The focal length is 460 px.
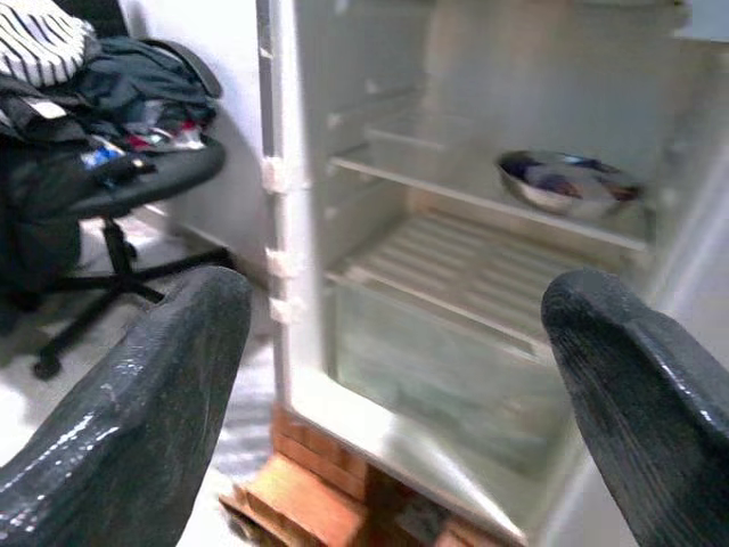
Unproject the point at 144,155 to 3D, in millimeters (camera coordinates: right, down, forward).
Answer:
(-468, -237, 973)

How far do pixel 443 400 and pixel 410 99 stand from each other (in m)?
0.457

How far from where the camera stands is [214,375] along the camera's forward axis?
0.080 m

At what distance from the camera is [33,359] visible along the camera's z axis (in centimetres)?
110.3

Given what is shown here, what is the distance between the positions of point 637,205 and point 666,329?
494 millimetres

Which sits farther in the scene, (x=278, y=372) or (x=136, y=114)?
(x=136, y=114)

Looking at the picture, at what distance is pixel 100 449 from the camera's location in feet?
0.176

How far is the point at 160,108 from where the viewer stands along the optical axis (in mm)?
1002

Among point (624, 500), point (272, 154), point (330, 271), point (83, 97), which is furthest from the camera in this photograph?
point (83, 97)

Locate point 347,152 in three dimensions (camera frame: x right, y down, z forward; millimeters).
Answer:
(-23, -152, 609)

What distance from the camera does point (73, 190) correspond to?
854 millimetres

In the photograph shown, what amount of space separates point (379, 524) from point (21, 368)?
900 mm

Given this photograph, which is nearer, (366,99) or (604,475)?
(604,475)

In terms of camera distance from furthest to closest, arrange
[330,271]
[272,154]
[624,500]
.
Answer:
1. [330,271]
2. [272,154]
3. [624,500]

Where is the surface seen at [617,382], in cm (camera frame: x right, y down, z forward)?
(4.1, 1.9, 7.5)

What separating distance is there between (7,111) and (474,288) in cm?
85.9

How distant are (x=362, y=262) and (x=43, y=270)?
674 mm

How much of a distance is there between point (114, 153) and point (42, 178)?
13.3 cm

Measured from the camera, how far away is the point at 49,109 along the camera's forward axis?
0.844 meters

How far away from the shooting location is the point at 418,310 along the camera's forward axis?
0.610 metres

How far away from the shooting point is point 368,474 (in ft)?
2.511

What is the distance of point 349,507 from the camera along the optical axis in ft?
2.582
